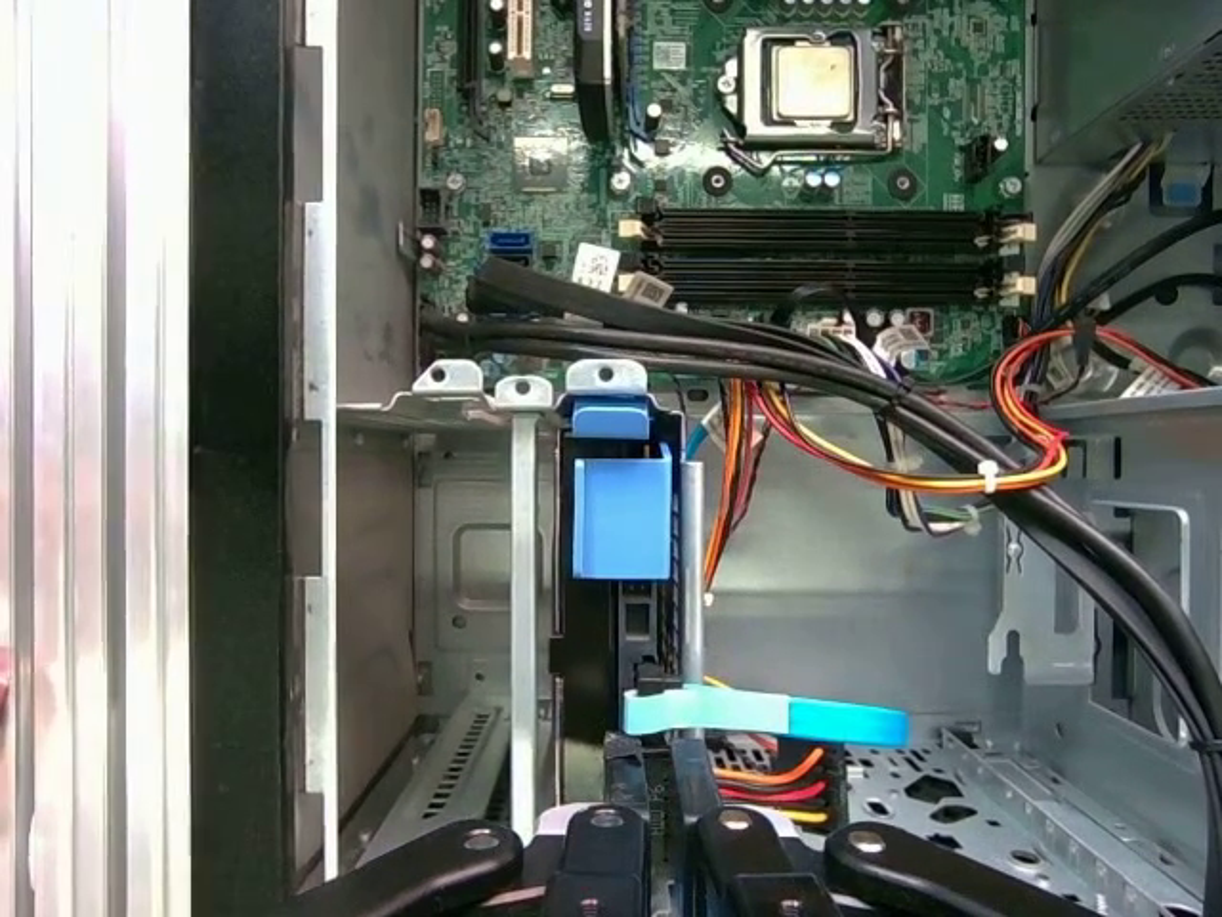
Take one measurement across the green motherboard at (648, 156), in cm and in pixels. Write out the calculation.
True size ≈ 24.5 cm
Edge pixels: (422, 156), (1024, 156)
Size in the image = 1024 - 422 = 602 px
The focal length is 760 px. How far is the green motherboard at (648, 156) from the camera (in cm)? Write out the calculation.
Depth = focal length * true size / size in the image = 760 * 24.5 / 602 = 30.9 cm
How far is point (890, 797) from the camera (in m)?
0.268
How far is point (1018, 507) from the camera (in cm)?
22.6
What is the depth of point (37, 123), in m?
0.321
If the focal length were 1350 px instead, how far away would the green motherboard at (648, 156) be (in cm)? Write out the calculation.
Depth = focal length * true size / size in the image = 1350 * 24.5 / 602 = 54.9 cm
